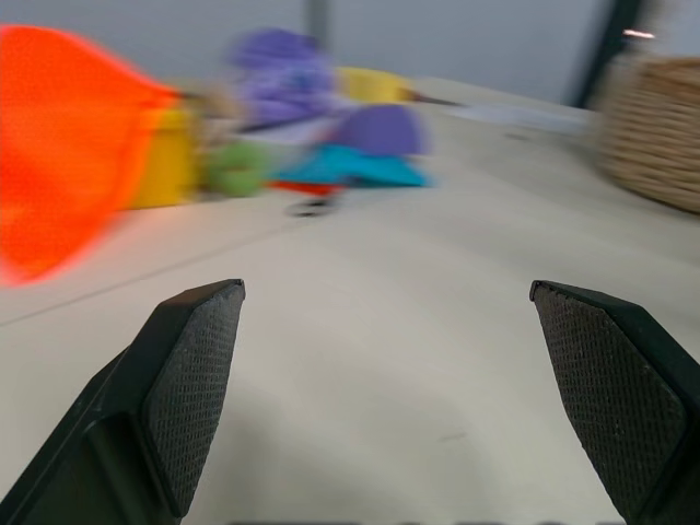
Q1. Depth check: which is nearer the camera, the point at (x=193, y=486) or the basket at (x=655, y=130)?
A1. point at (x=193, y=486)

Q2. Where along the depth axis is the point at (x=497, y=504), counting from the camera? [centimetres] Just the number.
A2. 14.0

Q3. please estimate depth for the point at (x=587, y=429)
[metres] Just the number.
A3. 0.080

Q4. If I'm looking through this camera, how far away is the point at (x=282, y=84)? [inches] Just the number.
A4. 16.5

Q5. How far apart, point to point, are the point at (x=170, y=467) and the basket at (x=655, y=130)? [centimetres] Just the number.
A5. 42.4

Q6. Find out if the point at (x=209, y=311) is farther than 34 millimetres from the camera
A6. Yes.

